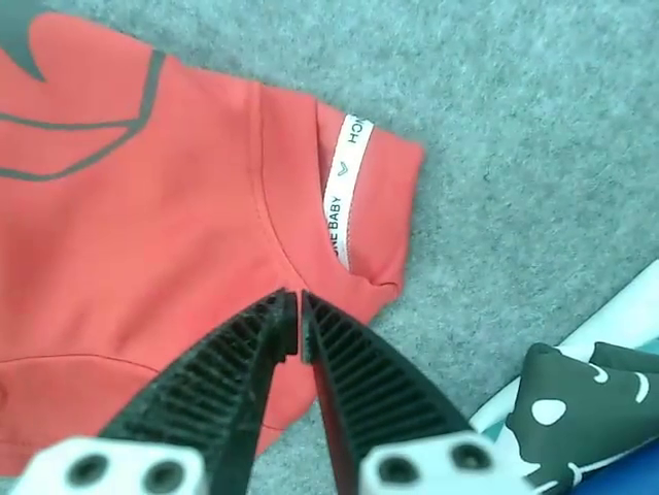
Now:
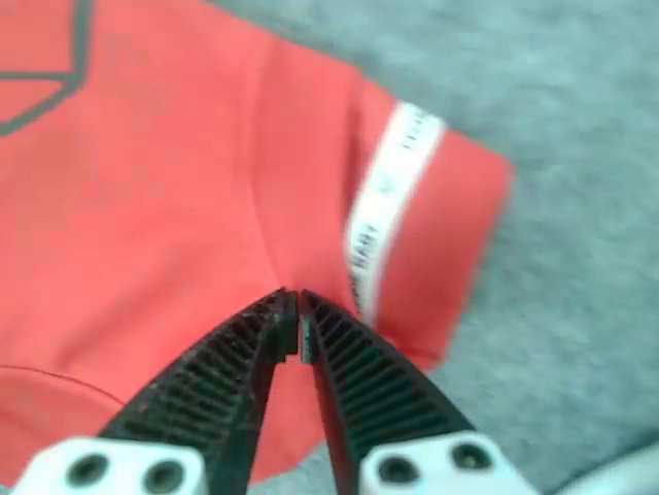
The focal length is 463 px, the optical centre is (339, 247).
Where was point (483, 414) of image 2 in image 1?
hidden
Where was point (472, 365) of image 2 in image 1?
[381, 324]
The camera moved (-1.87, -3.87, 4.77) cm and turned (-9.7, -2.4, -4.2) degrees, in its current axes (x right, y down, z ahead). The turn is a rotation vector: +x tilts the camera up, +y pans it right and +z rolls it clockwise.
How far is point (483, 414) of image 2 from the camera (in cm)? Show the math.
Match in image 1: hidden, so can't triangulate
Depth by eye ≈ 16.5 cm
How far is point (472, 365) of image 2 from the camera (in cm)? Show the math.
Match in image 1: (381, 324)
Lens distortion: small
With the camera's turn undone = (381, 324) rotated by (9.7, 2.4, 4.2) degrees = (397, 249)
Shift in y = 249 - 365 = -116 px
Pixels from centre = 249 - 247 = 2 px
Depth = (focal length × move down - pixels from centre × move ahead) / shift = (463 × (-3.87) - 2 × 4.77) / (-116) = (-1791.81 - 9.54) / (-116) = -1801.35 / (-116) = 15.5 cm
